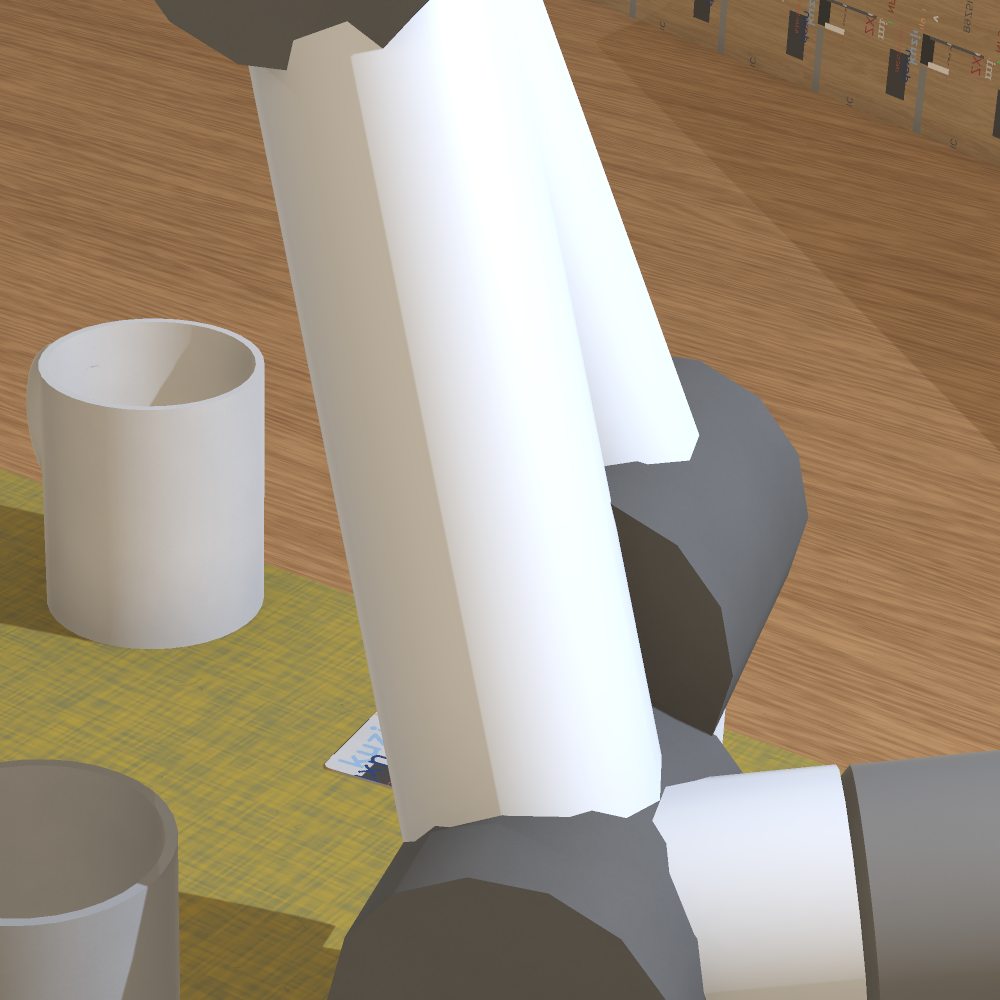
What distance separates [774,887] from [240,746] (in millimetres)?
336

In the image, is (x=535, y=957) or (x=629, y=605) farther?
(x=629, y=605)

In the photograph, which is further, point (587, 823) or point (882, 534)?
point (882, 534)

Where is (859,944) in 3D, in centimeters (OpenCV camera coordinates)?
(8.1, 10.1, 64.4)

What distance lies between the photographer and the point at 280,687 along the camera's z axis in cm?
98.2

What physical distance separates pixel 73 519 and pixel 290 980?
22.3 centimetres

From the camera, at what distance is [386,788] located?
3.042ft

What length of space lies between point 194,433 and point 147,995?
307 mm

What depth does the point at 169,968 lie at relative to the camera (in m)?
0.71

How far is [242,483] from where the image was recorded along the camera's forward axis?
994 mm

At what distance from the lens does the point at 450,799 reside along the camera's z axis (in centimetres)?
65.2

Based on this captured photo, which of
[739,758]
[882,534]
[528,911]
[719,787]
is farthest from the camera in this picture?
[882,534]

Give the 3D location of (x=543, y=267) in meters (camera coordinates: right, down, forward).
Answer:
(0.010, -0.054, 0.660)

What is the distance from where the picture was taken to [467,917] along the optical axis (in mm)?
629

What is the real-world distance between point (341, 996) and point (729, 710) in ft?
5.96

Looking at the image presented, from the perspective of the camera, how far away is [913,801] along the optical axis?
2.144 feet

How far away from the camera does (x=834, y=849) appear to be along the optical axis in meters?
0.65
